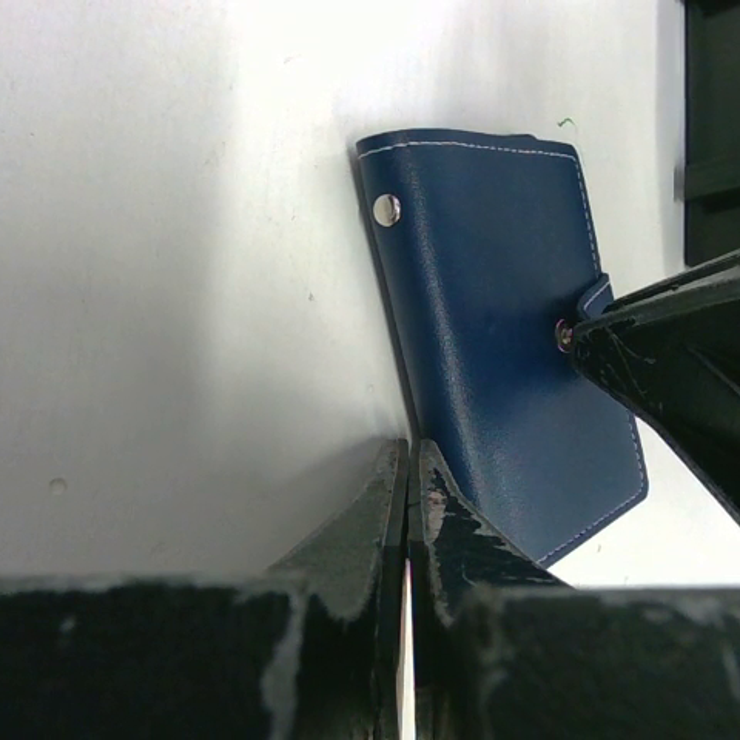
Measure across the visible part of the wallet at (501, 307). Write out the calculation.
Actual size ≈ 10.7 cm
Opposite edges: (460, 131), (560, 556)
Size in the image = √((560 − 460)² + (556 − 131)²) = 437 px
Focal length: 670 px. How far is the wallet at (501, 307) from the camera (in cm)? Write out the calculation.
Depth = focal length × actual size ÷ size in the image = 670 × 10.7 ÷ 437 = 16.4 cm
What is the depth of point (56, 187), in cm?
10.6
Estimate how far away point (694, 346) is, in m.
0.130
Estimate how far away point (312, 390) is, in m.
0.139
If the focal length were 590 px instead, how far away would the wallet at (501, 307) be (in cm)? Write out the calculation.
Depth = focal length × actual size ÷ size in the image = 590 × 10.7 ÷ 437 = 14.4 cm
